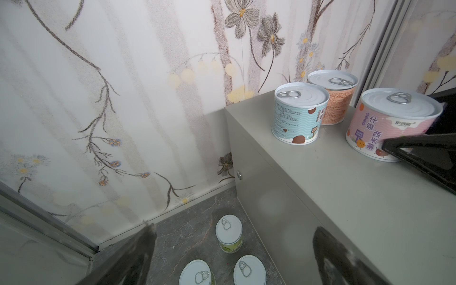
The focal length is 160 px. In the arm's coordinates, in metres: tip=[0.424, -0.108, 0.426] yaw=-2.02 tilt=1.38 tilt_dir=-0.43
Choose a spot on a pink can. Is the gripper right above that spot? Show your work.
Pink can: at (385, 130)
Spot straight below the gripper: (239, 272)
Offset right in the picture ~ 0.180 m
Offset up in the picture ~ 0.109 m
Picture right, in the arm's axes = (cos(yaw), sin(yaw)) = (cos(-2.02), sin(-2.02)) = (-0.434, -0.901)
Picture up, in the arm's axes = (-sin(yaw), cos(yaw)) = (0.901, -0.434)
Move = offset right * picture right + offset up * picture up = 0.180 * (-0.434, -0.901) + 0.109 * (0.901, -0.434) = (0.020, -0.209) m
Target = tip + move = (0.424, -0.108) + (0.020, -0.209) = (0.444, -0.317) m
Distance to move = sqrt(0.020**2 + (-0.209)**2) = 0.210 m
Lined up (within 0.02 m)? 0.210 >= 0.02, so no
